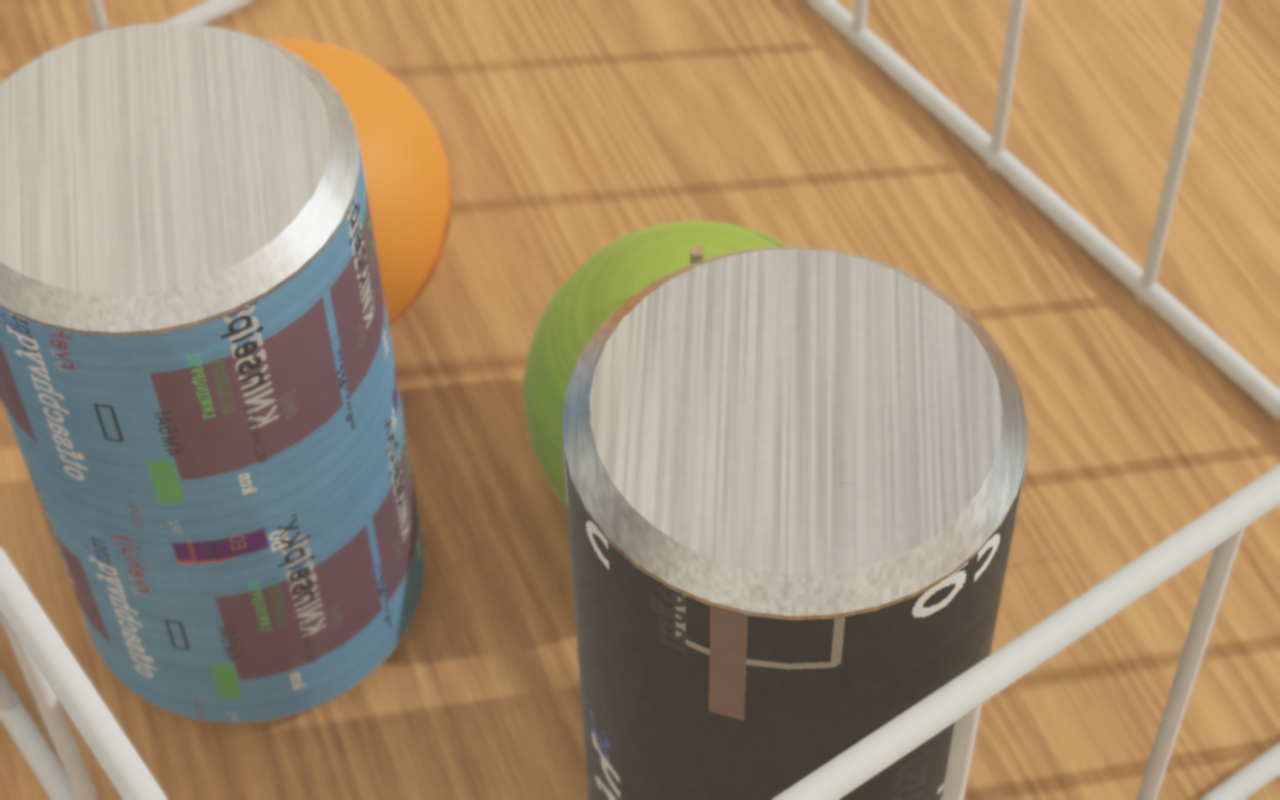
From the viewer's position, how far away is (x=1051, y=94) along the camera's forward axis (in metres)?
0.537

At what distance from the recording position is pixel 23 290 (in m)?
0.345

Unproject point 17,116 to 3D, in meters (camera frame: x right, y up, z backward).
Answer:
(-0.098, 0.044, -0.365)

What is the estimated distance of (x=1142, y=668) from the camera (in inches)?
17.38

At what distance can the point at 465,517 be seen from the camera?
0.466m

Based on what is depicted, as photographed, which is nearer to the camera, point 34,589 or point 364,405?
point 364,405

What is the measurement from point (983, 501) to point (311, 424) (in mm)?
116

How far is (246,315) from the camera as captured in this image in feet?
1.142

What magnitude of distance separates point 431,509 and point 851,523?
6.62 inches

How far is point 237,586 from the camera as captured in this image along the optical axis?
397 millimetres

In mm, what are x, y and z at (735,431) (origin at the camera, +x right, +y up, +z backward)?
(13, -4, -325)

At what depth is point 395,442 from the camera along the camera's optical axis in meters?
0.410

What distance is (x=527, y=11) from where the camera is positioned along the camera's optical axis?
0.557m

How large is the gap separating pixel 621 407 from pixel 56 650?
8.4 centimetres

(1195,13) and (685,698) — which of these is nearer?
(685,698)

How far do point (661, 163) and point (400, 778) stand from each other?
163 millimetres

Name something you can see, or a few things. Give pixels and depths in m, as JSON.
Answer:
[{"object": "can", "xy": [783, 521], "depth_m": 0.315}]

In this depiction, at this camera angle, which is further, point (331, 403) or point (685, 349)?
point (331, 403)
